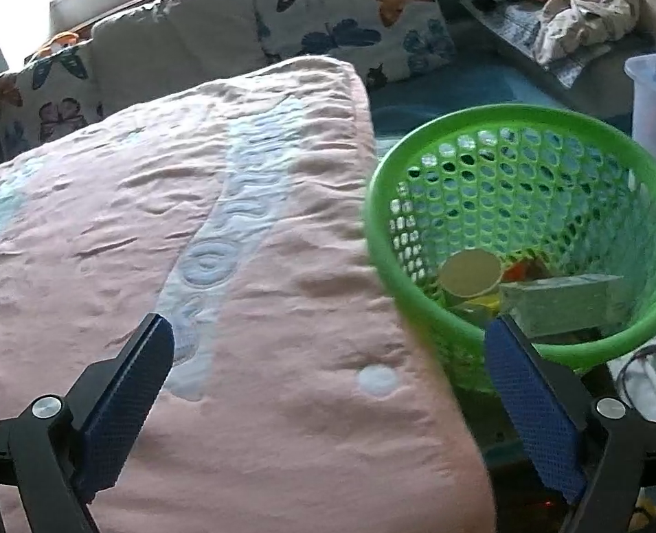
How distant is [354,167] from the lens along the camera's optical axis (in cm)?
37.4

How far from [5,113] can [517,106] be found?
64.21 inches

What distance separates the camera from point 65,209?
18.30 inches

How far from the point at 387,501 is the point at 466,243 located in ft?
1.145

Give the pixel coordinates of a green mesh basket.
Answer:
(380, 208)

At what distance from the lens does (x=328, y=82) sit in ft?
1.704

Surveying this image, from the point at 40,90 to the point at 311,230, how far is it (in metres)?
1.367

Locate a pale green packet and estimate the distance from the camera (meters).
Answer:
(566,303), 0.310 meters

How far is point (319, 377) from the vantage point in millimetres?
244

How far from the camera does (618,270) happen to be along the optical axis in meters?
0.346

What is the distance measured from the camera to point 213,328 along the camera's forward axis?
0.289 metres

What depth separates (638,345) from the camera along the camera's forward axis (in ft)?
0.658

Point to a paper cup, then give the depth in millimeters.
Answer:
[468,278], 449 millimeters

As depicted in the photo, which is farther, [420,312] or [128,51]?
[128,51]

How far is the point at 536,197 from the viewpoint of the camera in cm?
41.8

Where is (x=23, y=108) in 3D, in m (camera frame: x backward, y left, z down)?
(-1.132, 1.082, -0.512)

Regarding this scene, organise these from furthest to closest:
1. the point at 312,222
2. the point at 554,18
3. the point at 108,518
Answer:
the point at 554,18, the point at 312,222, the point at 108,518

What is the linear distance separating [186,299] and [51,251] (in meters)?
0.225

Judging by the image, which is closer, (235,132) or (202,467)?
(202,467)

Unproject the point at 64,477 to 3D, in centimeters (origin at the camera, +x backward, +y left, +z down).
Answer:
(-5.6, 4.4, 3.8)
